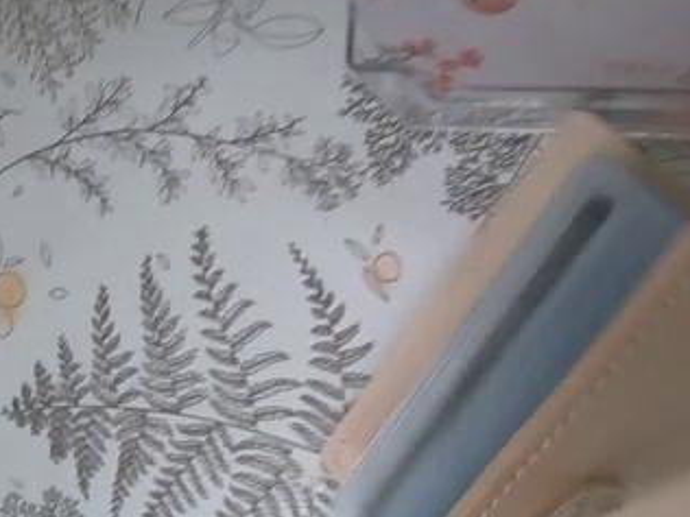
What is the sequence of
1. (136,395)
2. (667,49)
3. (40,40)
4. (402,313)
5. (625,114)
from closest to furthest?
1. (667,49)
2. (625,114)
3. (402,313)
4. (136,395)
5. (40,40)

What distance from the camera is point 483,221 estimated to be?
202 mm

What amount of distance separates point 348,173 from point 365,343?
0.04 m

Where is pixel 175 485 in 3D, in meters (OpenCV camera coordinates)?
(-0.047, 0.063, 0.238)

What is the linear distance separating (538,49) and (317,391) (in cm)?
9.9

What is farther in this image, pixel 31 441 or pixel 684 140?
pixel 31 441

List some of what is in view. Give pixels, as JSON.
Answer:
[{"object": "card holder", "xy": [625, 385]}]

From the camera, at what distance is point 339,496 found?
0.21 metres

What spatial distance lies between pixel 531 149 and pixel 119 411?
137 millimetres

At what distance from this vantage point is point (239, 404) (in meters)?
0.23

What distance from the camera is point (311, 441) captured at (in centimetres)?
21.9

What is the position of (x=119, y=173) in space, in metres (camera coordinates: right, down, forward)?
(-0.063, -0.023, 0.255)

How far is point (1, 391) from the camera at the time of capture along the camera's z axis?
270 millimetres

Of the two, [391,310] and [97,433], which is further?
[97,433]

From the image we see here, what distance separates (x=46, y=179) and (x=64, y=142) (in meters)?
0.01

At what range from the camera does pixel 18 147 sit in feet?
0.90

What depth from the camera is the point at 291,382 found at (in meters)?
0.22

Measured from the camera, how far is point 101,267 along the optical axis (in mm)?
255
